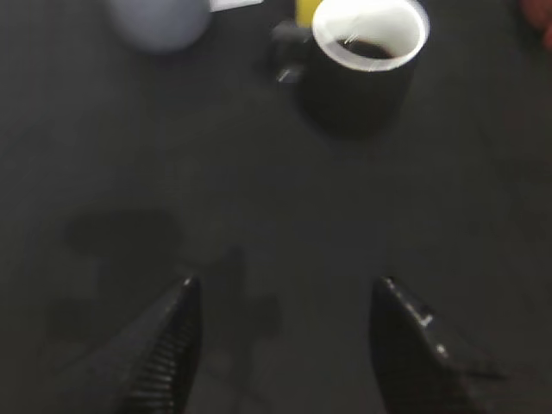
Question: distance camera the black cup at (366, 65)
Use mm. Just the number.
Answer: 306

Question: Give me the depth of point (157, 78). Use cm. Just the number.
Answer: 38.8

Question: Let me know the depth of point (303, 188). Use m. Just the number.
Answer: 0.344

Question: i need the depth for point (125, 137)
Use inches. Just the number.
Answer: 14.2

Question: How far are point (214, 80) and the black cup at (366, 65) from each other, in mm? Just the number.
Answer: 148

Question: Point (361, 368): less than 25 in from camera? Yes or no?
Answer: yes

